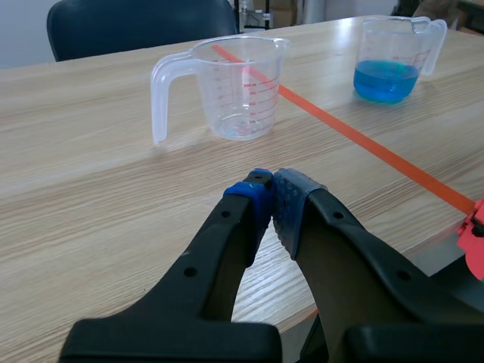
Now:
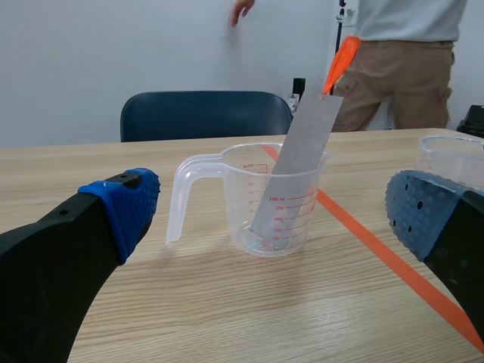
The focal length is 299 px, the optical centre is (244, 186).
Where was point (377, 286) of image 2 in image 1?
[334, 147]
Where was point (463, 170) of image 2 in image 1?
[396, 46]
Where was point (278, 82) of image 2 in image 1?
out of view
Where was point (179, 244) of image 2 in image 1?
[166, 142]
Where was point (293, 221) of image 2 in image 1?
[264, 105]
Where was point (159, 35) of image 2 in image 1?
out of view
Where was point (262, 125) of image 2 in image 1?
[206, 27]
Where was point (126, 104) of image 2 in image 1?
[50, 16]
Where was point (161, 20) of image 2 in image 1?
out of view
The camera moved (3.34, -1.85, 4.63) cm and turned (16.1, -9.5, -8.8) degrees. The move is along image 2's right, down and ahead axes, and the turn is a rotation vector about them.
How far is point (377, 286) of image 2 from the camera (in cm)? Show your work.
Match in image 1: (334, 147)
Lens distortion: small
With the camera's turn undone = (334, 147) rotated by (-16.1, 9.5, 8.8) degrees = (391, 251)
Parallax in y = 251 - 286 = -35 px
Pixels from centre = 251 - 186 = 65 px
Depth = (focal length × move down - pixels from centre × move ahead) / parallax = (299 × (-1.85) - 65 × 4.63) / (-35) = (-553.15 - 300.95) / (-35) = -854.1 / (-35) = 24.4 cm
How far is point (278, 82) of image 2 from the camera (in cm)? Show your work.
Match in image 1: out of view, so can't triangulate
Depth by eye ≈ 133.7 cm
